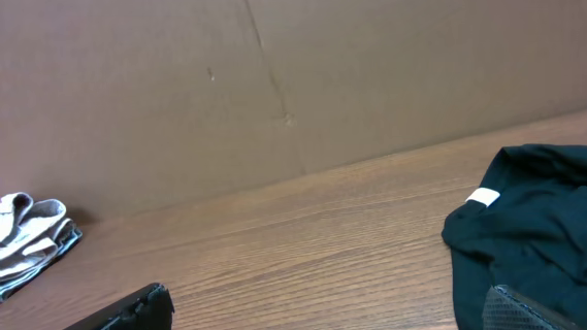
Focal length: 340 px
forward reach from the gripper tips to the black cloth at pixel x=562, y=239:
17.1 centimetres.
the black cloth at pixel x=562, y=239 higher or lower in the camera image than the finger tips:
Higher.
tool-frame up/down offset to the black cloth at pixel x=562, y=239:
Down 9.6 centimetres.
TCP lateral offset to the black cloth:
Right 20.4 centimetres.
